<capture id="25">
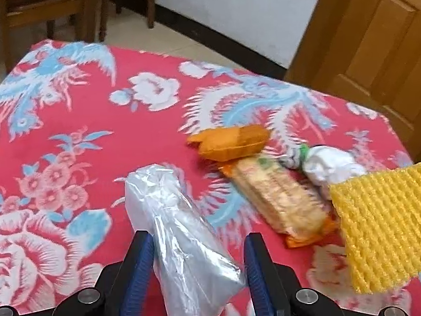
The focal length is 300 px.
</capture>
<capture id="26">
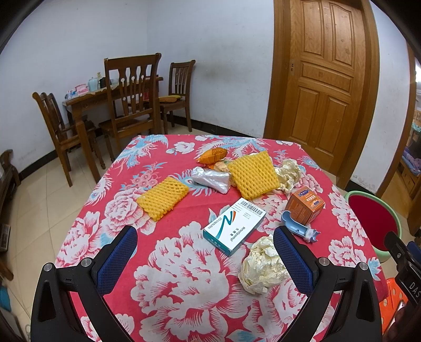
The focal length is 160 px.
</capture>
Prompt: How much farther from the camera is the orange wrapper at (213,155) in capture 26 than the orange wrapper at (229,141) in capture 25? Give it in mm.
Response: 98 millimetres.

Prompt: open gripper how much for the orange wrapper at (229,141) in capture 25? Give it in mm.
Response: 26 millimetres.

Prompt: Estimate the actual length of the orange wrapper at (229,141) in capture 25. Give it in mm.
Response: 57 millimetres.

